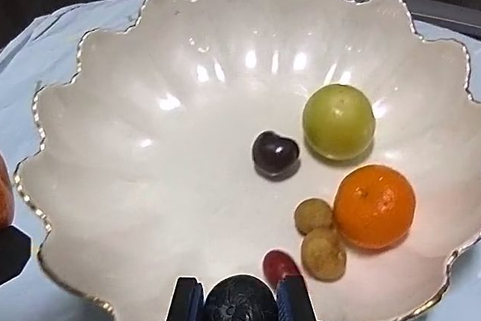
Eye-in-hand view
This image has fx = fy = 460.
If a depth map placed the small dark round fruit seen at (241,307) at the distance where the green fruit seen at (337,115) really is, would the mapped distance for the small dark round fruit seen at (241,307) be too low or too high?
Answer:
too high
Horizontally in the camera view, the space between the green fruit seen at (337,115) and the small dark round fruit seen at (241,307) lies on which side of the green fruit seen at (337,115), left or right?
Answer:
left
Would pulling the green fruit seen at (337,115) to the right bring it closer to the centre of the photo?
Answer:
no
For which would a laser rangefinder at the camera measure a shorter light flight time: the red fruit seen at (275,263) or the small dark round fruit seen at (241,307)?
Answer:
the small dark round fruit
